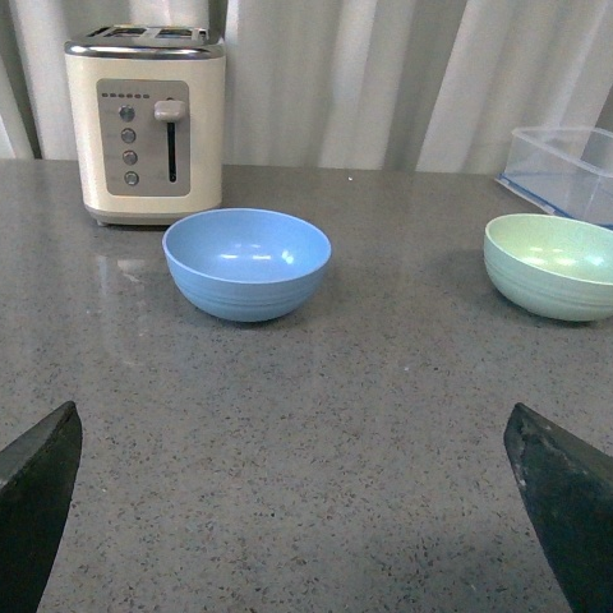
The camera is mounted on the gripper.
1. I want to add a text label beside the toaster at (x=146, y=120) on its side away from the gripper. Should it go to the left or right of the toaster at (x=146, y=120)?
left
2. With the gripper at the image centre, which of its sides is less likely to bump the toaster at (x=146, y=120), right or left?
right
